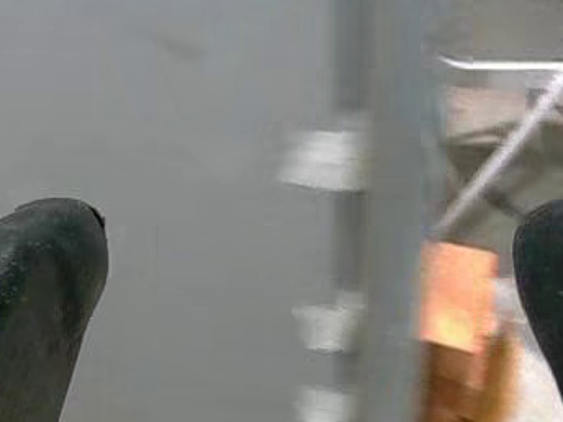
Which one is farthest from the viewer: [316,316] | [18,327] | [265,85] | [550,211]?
[316,316]

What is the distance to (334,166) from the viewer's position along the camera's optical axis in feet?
1.155

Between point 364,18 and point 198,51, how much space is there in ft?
0.276

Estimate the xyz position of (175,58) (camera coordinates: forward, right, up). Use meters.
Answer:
(0.338, -0.054, 0.078)

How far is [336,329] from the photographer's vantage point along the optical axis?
1.403 ft

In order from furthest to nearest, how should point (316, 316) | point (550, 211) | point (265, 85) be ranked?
point (316, 316) > point (265, 85) > point (550, 211)

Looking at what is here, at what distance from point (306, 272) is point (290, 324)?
51 millimetres

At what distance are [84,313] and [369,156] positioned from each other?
265 mm

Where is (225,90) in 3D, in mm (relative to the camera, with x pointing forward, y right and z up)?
(341, -29, 62)

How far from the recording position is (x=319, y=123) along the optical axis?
13.30 inches

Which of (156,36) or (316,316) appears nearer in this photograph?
(156,36)

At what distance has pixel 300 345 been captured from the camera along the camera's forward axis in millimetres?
446

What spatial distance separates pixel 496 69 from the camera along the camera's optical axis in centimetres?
102.5

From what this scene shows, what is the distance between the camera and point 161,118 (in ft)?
1.195

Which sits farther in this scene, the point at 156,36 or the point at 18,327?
the point at 156,36

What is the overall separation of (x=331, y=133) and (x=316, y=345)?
0.164 meters

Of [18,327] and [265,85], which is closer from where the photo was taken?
[18,327]

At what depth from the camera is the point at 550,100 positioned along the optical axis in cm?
102.4

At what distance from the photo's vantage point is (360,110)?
1.081 ft

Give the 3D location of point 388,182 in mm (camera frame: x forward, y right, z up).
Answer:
(356, 57, 15)

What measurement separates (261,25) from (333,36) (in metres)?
0.034

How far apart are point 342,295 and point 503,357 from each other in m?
0.752

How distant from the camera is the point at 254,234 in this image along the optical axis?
39.6cm
